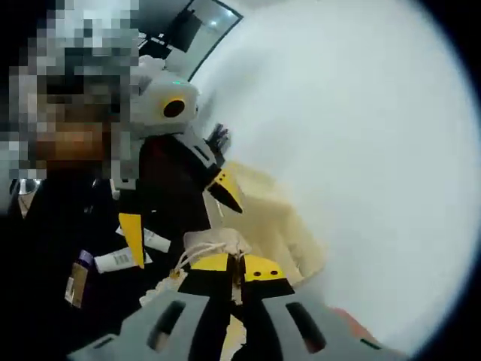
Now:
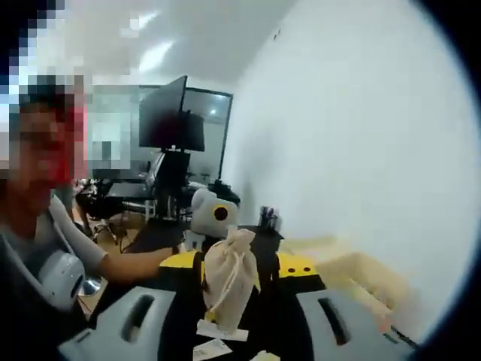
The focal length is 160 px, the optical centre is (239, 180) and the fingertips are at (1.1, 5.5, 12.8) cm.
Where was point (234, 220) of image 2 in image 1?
[188, 120]
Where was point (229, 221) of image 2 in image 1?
[183, 119]
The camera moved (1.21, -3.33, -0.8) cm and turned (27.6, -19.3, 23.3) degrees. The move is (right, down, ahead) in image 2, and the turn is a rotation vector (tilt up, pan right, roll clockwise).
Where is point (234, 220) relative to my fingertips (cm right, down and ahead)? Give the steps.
Match in image 1: (188, 120)
Lens distortion: too large to triangulate
Depth ≈ 25.1 cm
Right of the camera ≈ -0.8 cm
Down from the camera ≈ 6.5 cm
Offset = (right, down, depth) - fingertips = (-0.8, 6.5, 25.1) - (1.1, 5.5, 12.8) = (-1.9, 1.0, 12.3) cm
Between the fingers? no
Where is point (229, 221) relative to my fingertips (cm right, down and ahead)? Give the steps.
Match in image 1: (183, 119)
Lens distortion: too large to triangulate
Depth ≈ 24.7 cm
Right of the camera ≈ -1.5 cm
Down from the camera ≈ 6.5 cm
Offset = (right, down, depth) - fingertips = (-1.5, 6.5, 24.7) - (1.1, 5.5, 12.8) = (-2.6, 1.0, 11.9) cm
Between the fingers? no
